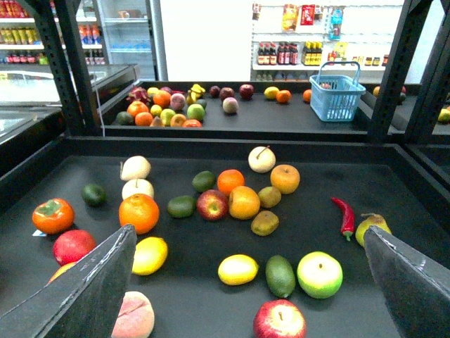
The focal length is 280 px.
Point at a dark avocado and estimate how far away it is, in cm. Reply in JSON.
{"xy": [280, 275], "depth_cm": 52.4}
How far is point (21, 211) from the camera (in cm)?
75.4
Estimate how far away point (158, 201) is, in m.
0.798
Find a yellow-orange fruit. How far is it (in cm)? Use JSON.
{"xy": [150, 255], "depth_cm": 56.1}
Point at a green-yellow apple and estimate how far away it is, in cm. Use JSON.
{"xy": [318, 274], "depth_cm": 50.7}
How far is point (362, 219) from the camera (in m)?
0.725
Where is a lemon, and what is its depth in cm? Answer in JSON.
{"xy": [238, 269], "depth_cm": 53.8}
